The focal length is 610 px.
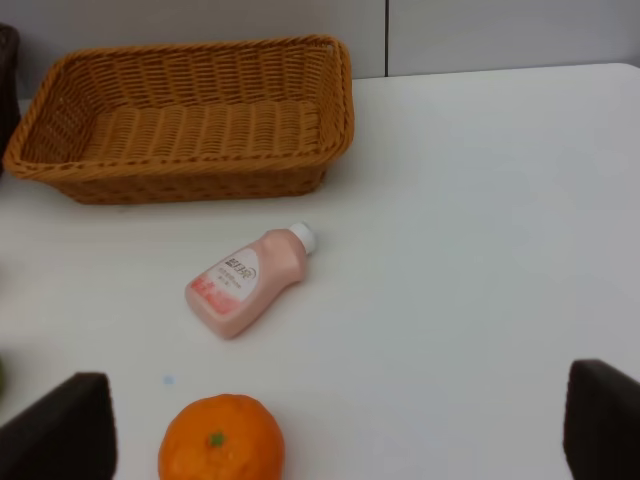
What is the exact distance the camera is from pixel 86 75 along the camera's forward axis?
2.065ft

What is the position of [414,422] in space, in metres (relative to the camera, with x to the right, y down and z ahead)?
(0.061, 0.120, 0.405)

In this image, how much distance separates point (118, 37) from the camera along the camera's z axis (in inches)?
25.42

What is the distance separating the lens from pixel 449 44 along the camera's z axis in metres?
0.65

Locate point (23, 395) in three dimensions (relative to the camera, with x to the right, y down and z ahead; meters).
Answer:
(-0.212, 0.109, 0.436)

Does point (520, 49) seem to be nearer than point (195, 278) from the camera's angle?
No

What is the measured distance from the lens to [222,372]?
0.44 meters

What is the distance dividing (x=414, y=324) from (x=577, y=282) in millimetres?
133

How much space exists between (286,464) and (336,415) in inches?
1.81

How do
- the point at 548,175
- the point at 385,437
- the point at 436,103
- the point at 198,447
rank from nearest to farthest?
1. the point at 198,447
2. the point at 385,437
3. the point at 548,175
4. the point at 436,103

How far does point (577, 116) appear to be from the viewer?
0.62 meters

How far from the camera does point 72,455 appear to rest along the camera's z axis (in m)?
0.10

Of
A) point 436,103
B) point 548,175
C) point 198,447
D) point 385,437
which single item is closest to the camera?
point 198,447

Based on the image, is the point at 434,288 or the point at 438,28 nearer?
the point at 434,288

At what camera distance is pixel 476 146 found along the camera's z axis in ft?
1.95

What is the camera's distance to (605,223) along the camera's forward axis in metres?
0.52

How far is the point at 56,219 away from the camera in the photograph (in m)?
0.56

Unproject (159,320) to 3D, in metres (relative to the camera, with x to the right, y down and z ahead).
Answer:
(-0.126, 0.061, 0.473)

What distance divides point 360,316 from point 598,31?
42.0 centimetres

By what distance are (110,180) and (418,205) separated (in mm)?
266

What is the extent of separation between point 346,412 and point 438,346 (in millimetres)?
85

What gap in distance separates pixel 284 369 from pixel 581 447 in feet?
1.13

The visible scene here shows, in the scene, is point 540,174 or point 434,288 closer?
point 434,288
